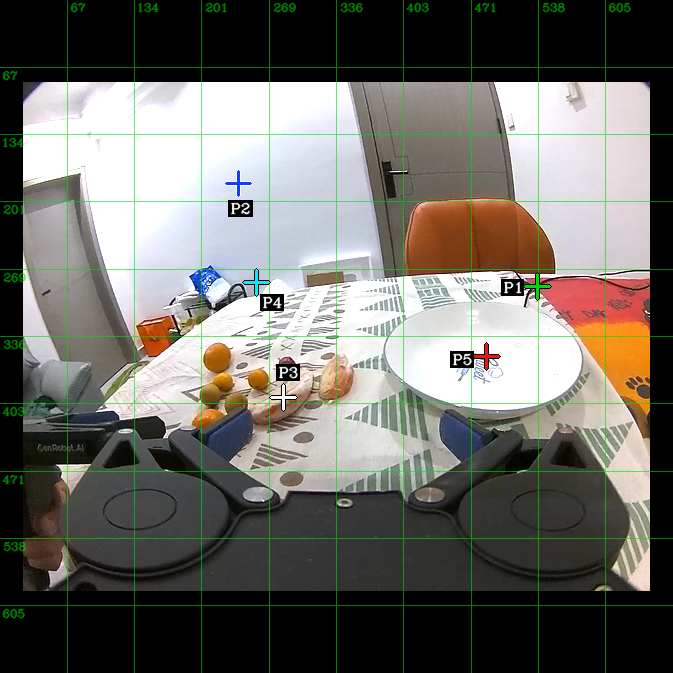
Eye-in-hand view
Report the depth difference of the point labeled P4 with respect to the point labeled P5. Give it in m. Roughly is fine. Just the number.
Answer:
1.7
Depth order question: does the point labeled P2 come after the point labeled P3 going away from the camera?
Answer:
Yes.
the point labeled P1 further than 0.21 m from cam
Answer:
Yes.
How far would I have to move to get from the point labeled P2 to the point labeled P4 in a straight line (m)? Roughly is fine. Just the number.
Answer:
0.7
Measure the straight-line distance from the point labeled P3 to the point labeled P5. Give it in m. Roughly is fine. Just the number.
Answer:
0.2
